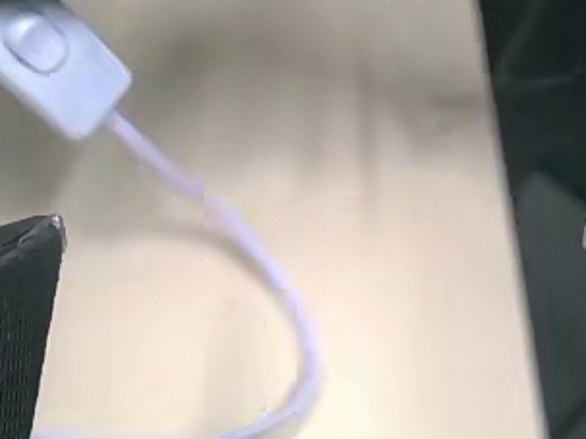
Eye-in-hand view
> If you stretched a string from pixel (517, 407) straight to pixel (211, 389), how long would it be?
The real-world distance between pixel (517, 407) and pixel (211, 389) is approximately 107mm.
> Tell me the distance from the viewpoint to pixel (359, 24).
The camera depth at pixel (359, 24) is 421mm.
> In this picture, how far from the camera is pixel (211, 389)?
From the lens, pixel (211, 389) is about 218mm away.
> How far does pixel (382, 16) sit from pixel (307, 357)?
The 3D distance between pixel (307, 357) and pixel (382, 16) comes to 260mm.
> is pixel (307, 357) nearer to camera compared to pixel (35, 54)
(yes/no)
no
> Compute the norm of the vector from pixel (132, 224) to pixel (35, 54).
A string stretched from pixel (132, 224) to pixel (35, 54) would measure 74mm.
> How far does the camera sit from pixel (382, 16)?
From where the picture was taken, pixel (382, 16) is about 439mm away.
